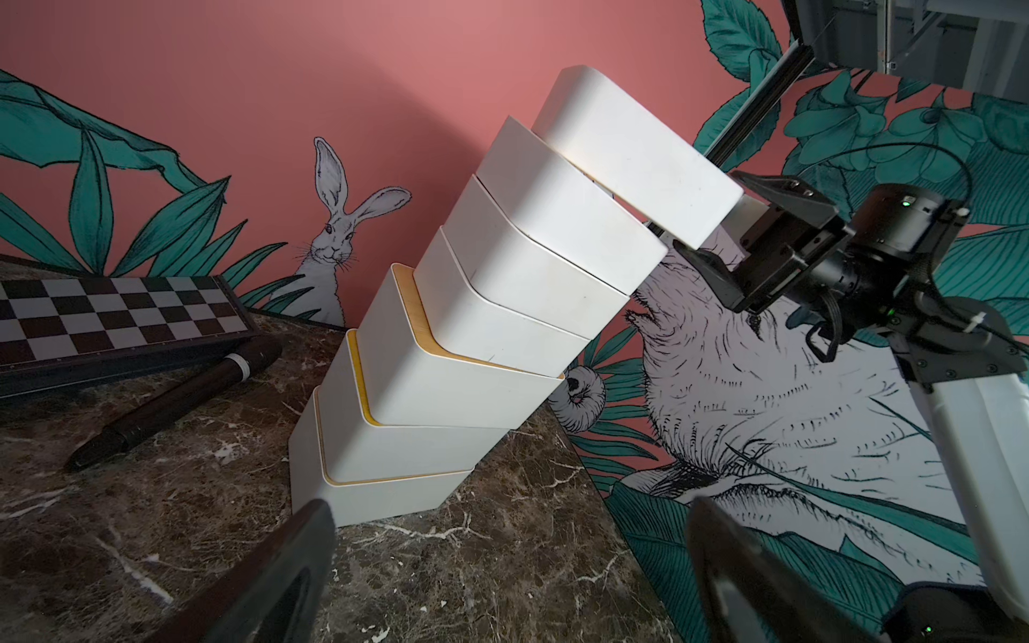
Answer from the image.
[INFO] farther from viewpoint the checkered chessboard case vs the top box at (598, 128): the checkered chessboard case
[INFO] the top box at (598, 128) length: 0.181m
